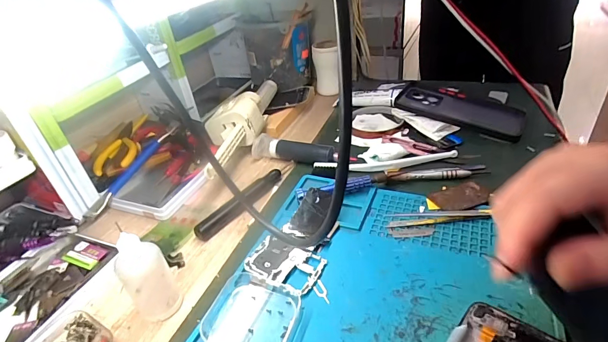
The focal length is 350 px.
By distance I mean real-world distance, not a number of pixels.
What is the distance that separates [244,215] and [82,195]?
0.19 m

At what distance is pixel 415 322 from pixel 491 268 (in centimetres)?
8.3

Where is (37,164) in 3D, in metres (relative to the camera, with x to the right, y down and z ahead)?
(-0.268, -0.007, 0.357)

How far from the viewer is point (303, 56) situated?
59.7cm

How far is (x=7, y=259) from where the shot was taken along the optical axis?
13.61 inches

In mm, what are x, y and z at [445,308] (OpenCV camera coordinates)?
(106, 103, 266)

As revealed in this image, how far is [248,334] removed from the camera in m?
0.26

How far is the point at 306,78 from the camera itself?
0.62 m

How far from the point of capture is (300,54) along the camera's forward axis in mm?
593

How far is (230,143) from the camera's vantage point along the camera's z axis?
0.43m

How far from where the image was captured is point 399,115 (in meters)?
0.48

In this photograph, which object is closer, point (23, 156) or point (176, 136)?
point (23, 156)

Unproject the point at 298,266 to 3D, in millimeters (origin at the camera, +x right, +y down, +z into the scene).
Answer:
(-4, 83, 311)

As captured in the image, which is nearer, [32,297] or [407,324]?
[407,324]

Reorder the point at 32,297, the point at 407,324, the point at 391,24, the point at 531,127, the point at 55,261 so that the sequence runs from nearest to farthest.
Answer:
the point at 407,324 < the point at 32,297 < the point at 55,261 < the point at 531,127 < the point at 391,24

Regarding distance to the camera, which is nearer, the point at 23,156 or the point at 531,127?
the point at 23,156

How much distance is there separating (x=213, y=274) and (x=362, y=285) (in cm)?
13.7

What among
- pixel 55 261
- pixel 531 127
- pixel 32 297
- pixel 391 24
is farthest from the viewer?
pixel 391 24

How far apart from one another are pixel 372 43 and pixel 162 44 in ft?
2.80

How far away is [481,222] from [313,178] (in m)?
0.18

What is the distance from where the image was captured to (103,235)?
1.277ft

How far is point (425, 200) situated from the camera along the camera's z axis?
0.36 meters

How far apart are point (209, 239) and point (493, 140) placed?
0.35 metres
